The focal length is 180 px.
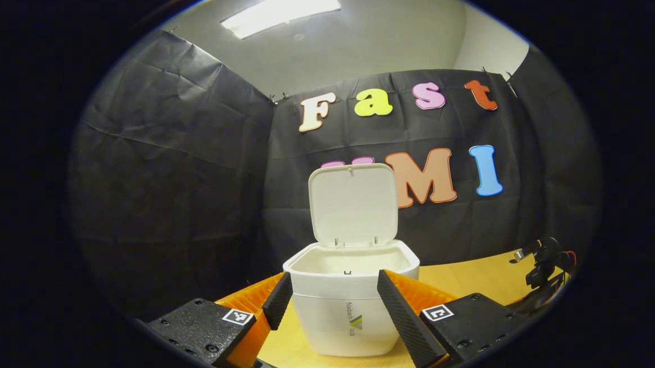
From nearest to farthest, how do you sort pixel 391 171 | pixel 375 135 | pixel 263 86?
pixel 391 171 < pixel 375 135 < pixel 263 86

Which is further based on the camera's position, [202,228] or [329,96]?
[329,96]

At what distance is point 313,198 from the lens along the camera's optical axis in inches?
15.55

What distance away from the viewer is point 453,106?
689mm

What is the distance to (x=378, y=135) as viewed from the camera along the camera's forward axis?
868 mm

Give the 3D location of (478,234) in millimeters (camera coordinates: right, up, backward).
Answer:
(721, -268, -582)

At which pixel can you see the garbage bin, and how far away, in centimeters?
(352,308), 20.4 centimeters

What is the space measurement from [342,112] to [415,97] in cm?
44.0

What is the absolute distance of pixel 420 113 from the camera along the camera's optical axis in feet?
2.563

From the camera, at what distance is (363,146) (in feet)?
2.934

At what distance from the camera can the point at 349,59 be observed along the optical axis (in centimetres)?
149.0

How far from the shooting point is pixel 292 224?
40.04 inches

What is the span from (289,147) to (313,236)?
2.064ft

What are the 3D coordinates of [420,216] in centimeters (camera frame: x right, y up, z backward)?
(43.6, -17.0, -73.6)

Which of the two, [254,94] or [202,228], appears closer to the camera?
[202,228]

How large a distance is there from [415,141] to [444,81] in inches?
20.80

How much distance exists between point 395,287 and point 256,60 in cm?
233.9

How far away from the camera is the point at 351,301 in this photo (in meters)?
0.205
